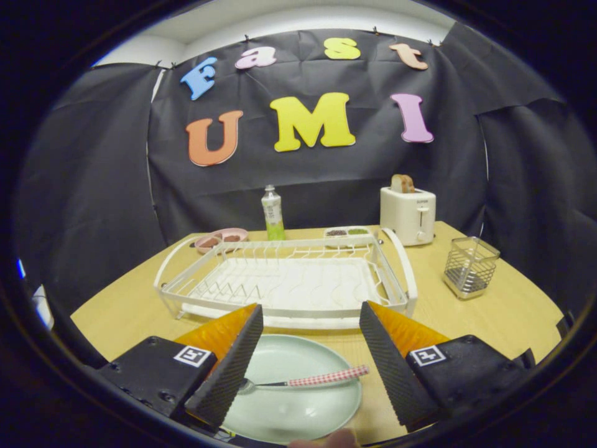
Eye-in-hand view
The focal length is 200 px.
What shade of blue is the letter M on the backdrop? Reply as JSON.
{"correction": "The letter M is yellow, not blue."}
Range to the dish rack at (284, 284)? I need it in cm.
39.9 centimetres.
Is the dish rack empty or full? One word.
Empty
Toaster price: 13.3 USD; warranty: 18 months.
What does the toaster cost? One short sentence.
The toaster costs 13.3 USD.
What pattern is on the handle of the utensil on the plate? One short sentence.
The handle has a red and white checked pattern.
